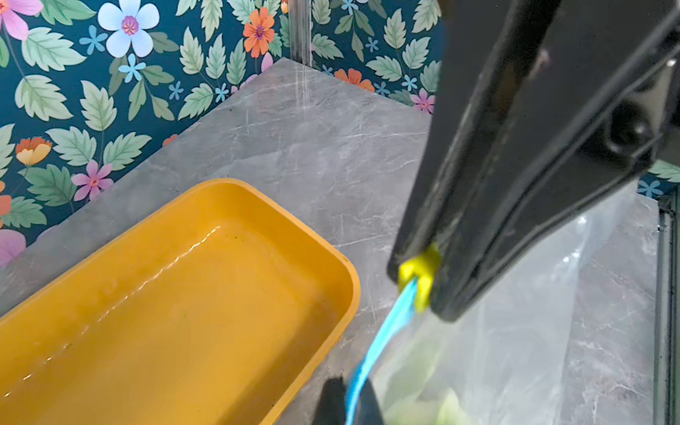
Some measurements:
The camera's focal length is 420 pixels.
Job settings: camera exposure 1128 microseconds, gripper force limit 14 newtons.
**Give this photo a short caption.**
Gripper working above a grey marbled surface

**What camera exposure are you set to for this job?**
1128 microseconds

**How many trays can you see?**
One

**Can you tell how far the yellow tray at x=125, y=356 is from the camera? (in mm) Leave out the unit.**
460

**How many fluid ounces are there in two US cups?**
Two US cups hold 16 US fluid ounces.

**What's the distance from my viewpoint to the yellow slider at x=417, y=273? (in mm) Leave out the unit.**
106

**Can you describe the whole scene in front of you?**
A black gripper reaches in from the upper right, holding a small yellow piece next to a light blue strip, with a clear plastic bag below. To the left, an orange-yellow tray sits on a grey marbled surface. Behind it is a dark teal backdrop with a colourful pattern of flowers and leaves.

